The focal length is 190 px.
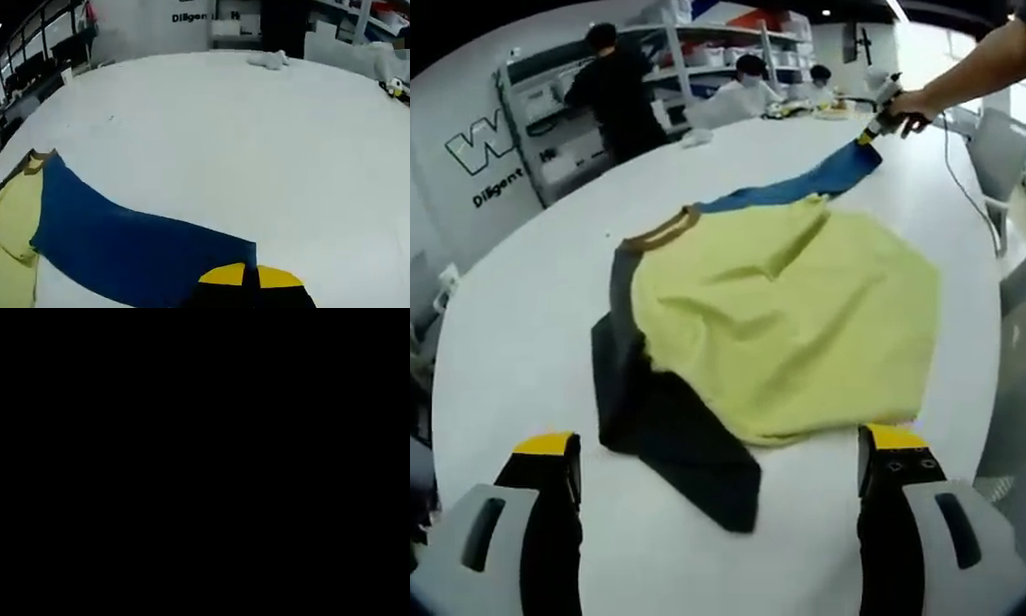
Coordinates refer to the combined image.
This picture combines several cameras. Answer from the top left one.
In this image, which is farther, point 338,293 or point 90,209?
point 90,209

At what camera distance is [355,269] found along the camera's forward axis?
126mm

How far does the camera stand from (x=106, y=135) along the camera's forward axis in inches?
13.67

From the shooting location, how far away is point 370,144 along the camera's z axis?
274mm

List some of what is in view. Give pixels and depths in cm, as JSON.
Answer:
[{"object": "blue sleeve", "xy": [125, 245], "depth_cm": 17.0}]

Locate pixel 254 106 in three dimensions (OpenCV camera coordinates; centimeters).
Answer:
(9.9, -9.9, 37.7)

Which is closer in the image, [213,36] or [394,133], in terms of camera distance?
[394,133]

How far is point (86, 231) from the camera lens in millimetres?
187

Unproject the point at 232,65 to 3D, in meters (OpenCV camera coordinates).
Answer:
(0.079, -0.305, 0.607)

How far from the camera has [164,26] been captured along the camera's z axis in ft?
6.778

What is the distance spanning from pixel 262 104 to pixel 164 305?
382 millimetres

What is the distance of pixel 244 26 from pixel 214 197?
2068mm

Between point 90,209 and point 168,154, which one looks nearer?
point 90,209

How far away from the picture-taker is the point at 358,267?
0.414 feet

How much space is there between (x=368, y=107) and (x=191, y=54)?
0.720 metres

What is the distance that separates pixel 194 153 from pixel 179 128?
75 mm

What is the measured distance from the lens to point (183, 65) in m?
0.639

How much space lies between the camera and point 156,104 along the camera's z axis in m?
0.415
